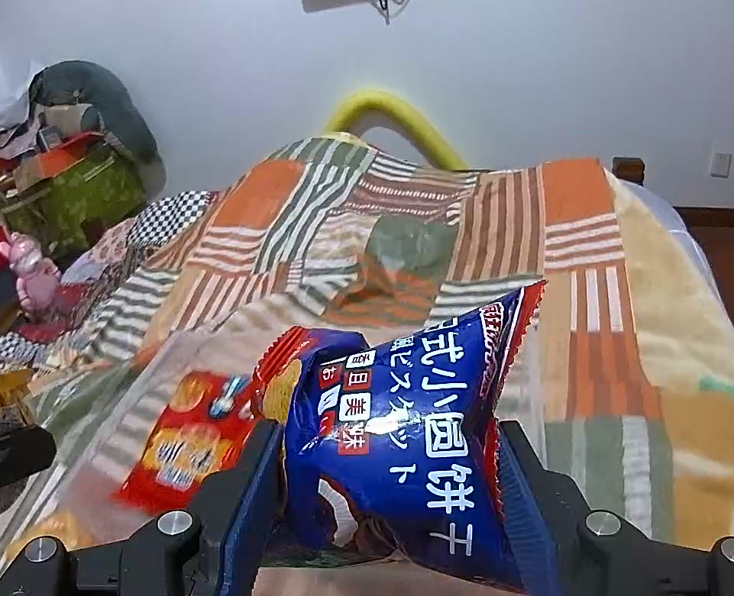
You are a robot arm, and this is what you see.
1. Looking at this photo, is the point at (x=504, y=56) or the red snack pack farther from where the picture was taken?
the point at (x=504, y=56)
2. Point to the blue biscuit bag.
(x=414, y=446)
3. Compare the depth of the point at (x=548, y=49) and the point at (x=419, y=470). Which is farther?
the point at (x=548, y=49)
4. Tell me the distance from the viewpoint to the point at (x=462, y=288).
55.5 centimetres
5. The point at (x=390, y=25) or the pink toy: which one is farther away from the camera?
the point at (x=390, y=25)
